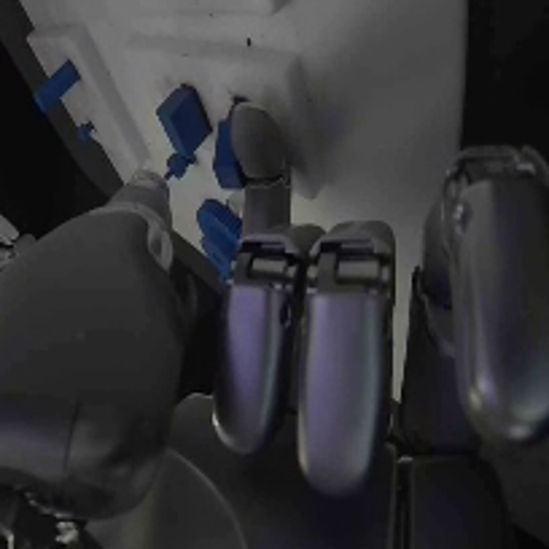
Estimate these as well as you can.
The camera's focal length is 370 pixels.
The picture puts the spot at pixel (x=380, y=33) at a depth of 3.2 in.
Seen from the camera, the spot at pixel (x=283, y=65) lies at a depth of 4.1 in.
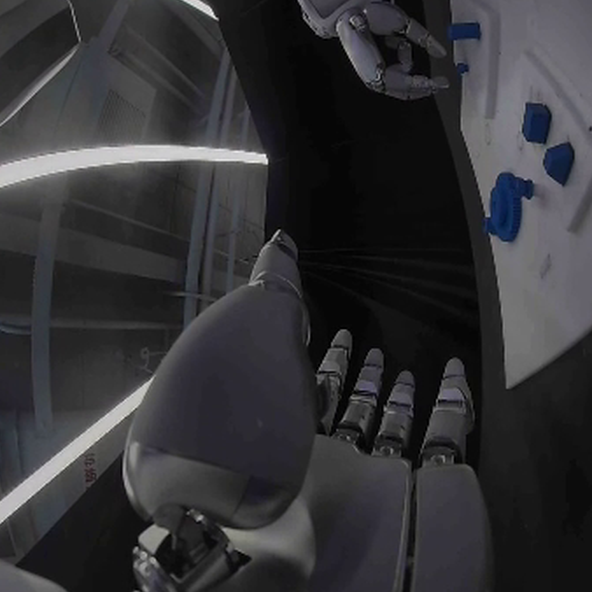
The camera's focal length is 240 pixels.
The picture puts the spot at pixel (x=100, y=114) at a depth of 52.5 in.
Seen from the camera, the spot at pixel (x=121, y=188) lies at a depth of 62.5 in.
